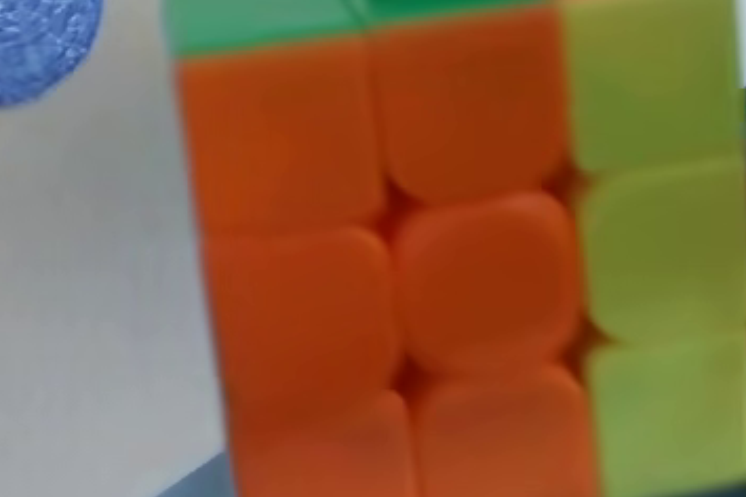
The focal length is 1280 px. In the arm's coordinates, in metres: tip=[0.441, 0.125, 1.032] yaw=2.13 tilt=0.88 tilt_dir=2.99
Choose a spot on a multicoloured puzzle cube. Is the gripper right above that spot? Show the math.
Multicoloured puzzle cube: at (443, 241)
Spot straight below the gripper: (310, 373)
Gap right in the image ~ 0.009 m
Gap up in the image ~ 0.013 m
Image right, in the arm's axes = (cos(yaw), sin(yaw)) = (cos(2.13), sin(2.13)) = (-0.531, 0.848)
Image up, in the arm's axes = (-sin(yaw), cos(yaw)) = (-0.848, -0.531)
Move = gap right * image right + gap up * image up = 0.009 * (-0.531, 0.848) + 0.013 * (-0.848, -0.531) = (-0.016, 0.001) m
Goal = tip + move = (0.441, 0.125) + (-0.016, 0.001) = (0.425, 0.126) m
Distance to move = sqrt((-0.016)**2 + 0.001**2) = 0.016 m
Lined up (within 0.02 m)? 0.016 < 0.02, so yes
